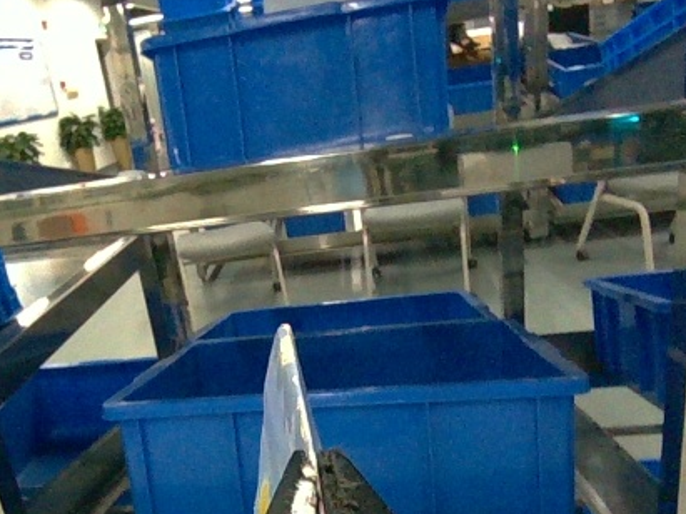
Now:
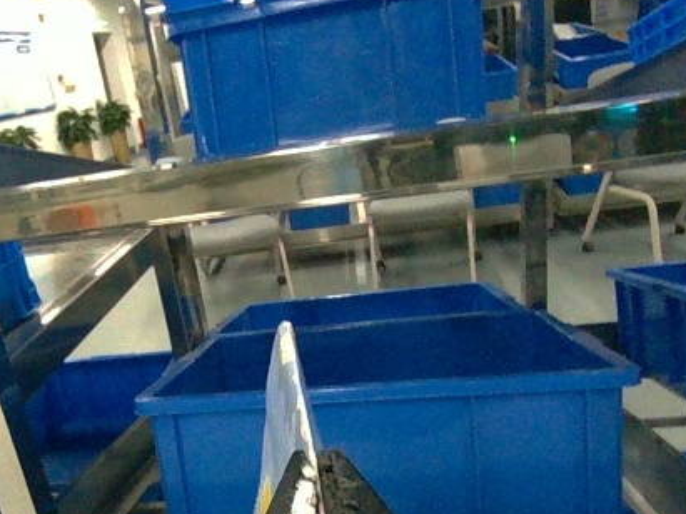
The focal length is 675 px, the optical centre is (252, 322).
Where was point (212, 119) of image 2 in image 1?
[183, 131]
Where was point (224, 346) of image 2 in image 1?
[199, 352]
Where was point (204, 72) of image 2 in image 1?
[175, 86]
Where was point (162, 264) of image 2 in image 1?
[146, 272]
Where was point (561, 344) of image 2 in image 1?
[523, 353]
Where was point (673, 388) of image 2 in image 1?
[644, 396]
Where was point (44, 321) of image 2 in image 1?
[20, 328]
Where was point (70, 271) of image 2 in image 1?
[53, 278]
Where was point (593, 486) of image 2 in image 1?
[545, 492]
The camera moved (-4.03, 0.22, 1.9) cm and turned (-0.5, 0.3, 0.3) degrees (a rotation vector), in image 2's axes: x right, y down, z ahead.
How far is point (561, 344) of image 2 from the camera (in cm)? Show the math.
Match in image 1: (523, 353)
Lens distortion: small
Without the rotation = (523, 353) rotated by (0.5, -0.3, -0.3) degrees = (519, 346)
Shift in x = 519 - 561 = -42 px
Pixels from centre = 519 - 252 = 267 px
Depth = (focal length × move right - pixels from centre × move ahead) / shift = (675 × (-4.03) - 267 × 1.9) / (-42) = (-2720.25 - 507.3) / (-42) = -3227.55 / (-42) = 76.8 cm
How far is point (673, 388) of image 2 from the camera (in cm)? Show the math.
Match in image 1: (644, 396)
Lens distortion: small
Without the rotation = (644, 396) rotated by (0.5, -0.3, -0.3) degrees = (639, 388)
Shift in x = 639 - 673 = -34 px
Pixels from centre = 639 - 252 = 387 px
Depth = (focal length × move right - pixels from centre × move ahead) / shift = (675 × (-4.03) - 387 × 1.9) / (-34) = (-2720.25 - 735.3) / (-34) = -3455.55 / (-34) = 101.6 cm
